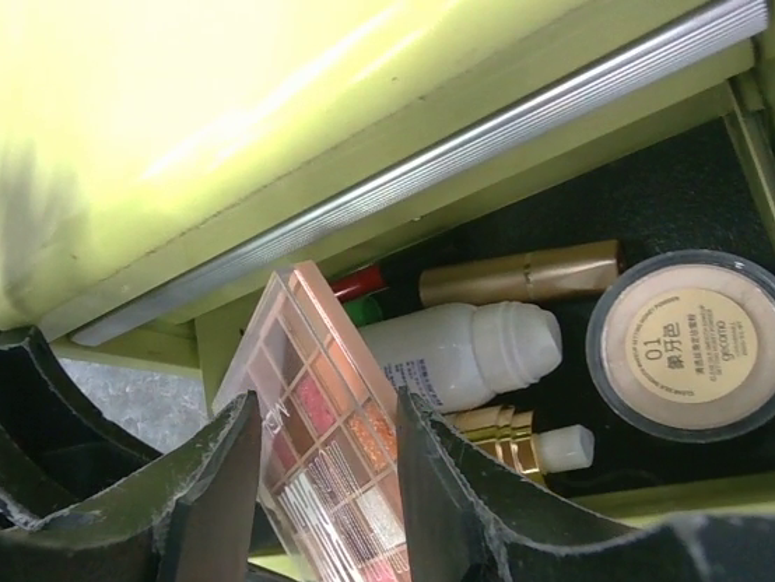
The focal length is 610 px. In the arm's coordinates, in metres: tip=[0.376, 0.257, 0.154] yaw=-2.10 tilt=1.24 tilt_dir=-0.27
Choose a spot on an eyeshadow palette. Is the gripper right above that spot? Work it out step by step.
Eyeshadow palette: at (308, 367)
Going straight down, the gripper lands at: (349, 410)
Offset right in the picture ~ -0.012 m
Offset up in the picture ~ 0.013 m
Picture right, in the arm's axes = (cos(yaw), sin(yaw)) = (cos(-2.10), sin(-2.10)) = (-0.505, -0.863)
Picture up, in the arm's axes = (-sin(yaw), cos(yaw)) = (0.863, -0.505)
Move = offset right * picture right + offset up * picture up = -0.012 * (-0.505, -0.863) + 0.013 * (0.863, -0.505) = (0.017, 0.004) m
New position = tip + move = (0.376, 0.257) + (0.017, 0.004) = (0.393, 0.261) m
Length of the move = sqrt(0.017**2 + 0.004**2) = 0.017 m
Lined up (within 0.02 m)? 0.017 < 0.02, so yes
